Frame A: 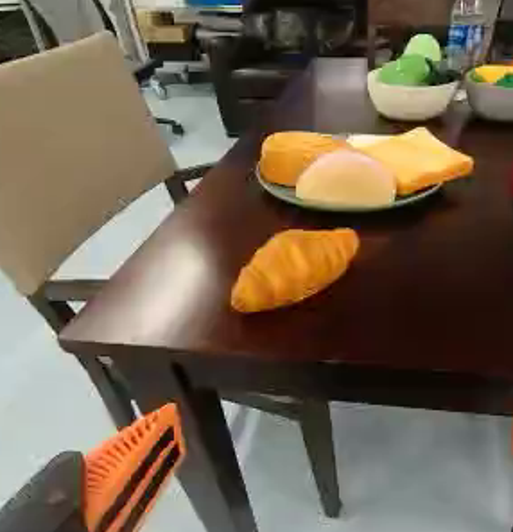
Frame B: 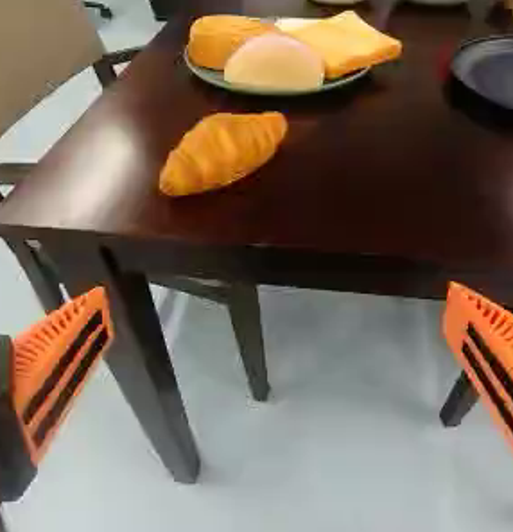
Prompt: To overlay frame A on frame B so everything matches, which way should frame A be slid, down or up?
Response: up

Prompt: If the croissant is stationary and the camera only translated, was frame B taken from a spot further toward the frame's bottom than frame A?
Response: yes

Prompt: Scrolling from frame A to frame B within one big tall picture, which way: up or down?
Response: down

